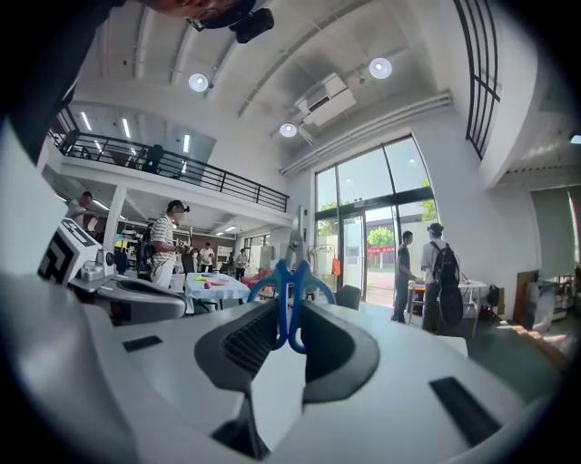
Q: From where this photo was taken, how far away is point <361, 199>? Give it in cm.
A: ~352.4 centimeters
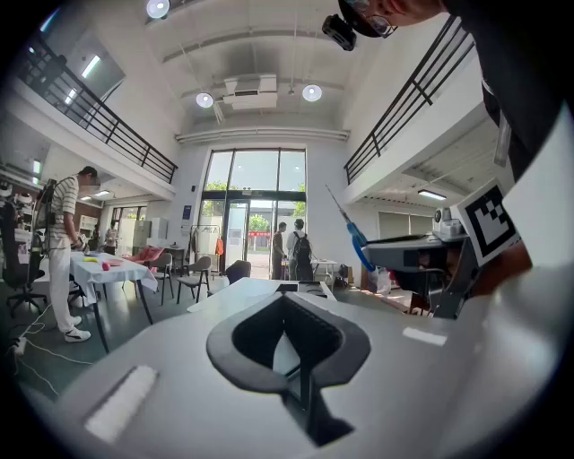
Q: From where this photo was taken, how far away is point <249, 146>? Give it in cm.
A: ~429.4 centimeters
